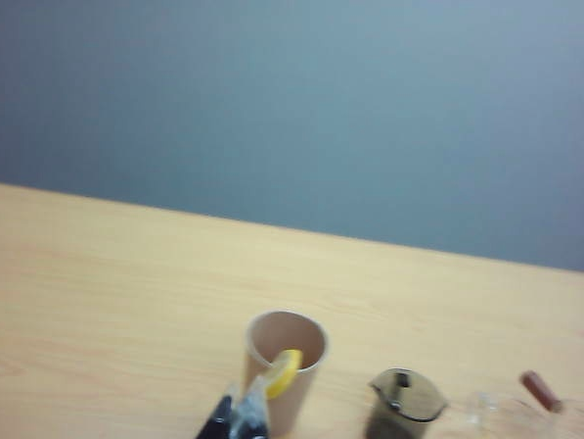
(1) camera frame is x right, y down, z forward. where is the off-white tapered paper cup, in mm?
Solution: (-3, 89, 418)
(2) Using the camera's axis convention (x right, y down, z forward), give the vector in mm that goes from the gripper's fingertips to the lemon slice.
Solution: (15, 59, 245)
